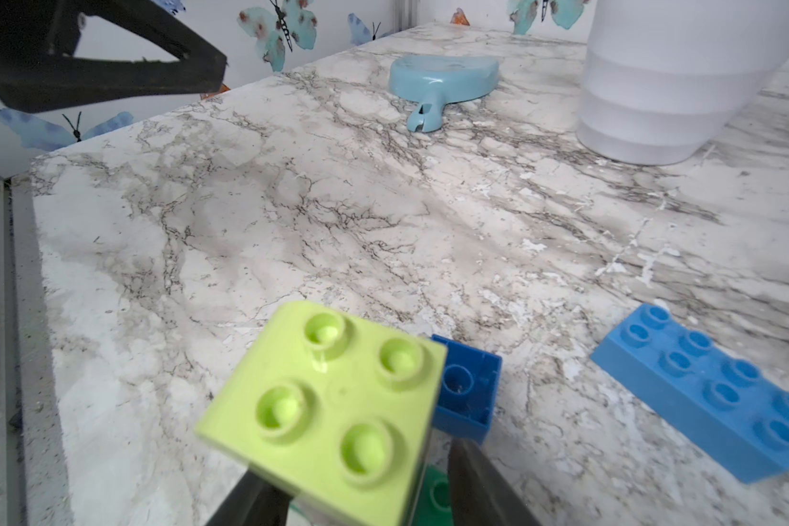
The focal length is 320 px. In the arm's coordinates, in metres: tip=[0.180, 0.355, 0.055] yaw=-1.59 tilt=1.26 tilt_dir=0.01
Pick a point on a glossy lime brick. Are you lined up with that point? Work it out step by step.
Glossy lime brick: at (319, 411)
Where the gripper would land, going straight down: (363, 462)
Error right in the picture ≈ -0.004 m
Error up in the picture ≈ -0.006 m (as if seen from straight overhead; perspective puts the point's pixel above the landing spot)
Picture right, in the arm's axes = (cos(yaw), sin(yaw)) = (cos(-1.59), sin(-1.59)) = (-0.019, -1.000)
Picture up, in the arm's axes = (-sin(yaw), cos(yaw)) = (1.000, -0.019)
Move = error right × picture right + error up × picture up = -0.004 × (-0.019, -1.000) + (-0.006) × (1.000, -0.019) = (-0.006, 0.004) m
Goal = tip + move = (0.180, 0.355) + (-0.006, 0.004) = (0.174, 0.359) m
Distance to move = √((-0.006)² + 0.004²) = 0.007 m
Lined up (within 0.02 m)? 0.007 < 0.02, so yes
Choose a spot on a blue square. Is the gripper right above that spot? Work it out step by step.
Blue square: at (462, 416)
Where the gripper would land, going straight down: (363, 462)
Error right in the picture ≈ 0.039 m
Error up in the picture ≈ 0.026 m
Picture right, in the arm's axes = (cos(yaw), sin(yaw)) = (cos(-1.59), sin(-1.59)) = (-0.019, -1.000)
Picture up, in the arm's axes = (-sin(yaw), cos(yaw)) = (1.000, -0.019)
Move = error right × picture right + error up × picture up = 0.039 × (-0.019, -1.000) + 0.026 × (1.000, -0.019) = (0.025, -0.039) m
Goal = tip + move = (0.180, 0.355) + (0.025, -0.039) = (0.205, 0.316) m
Distance to move = √(0.025² + (-0.039)²) = 0.046 m
Lined up (within 0.02 m)? 0.046 ≥ 0.02, so no
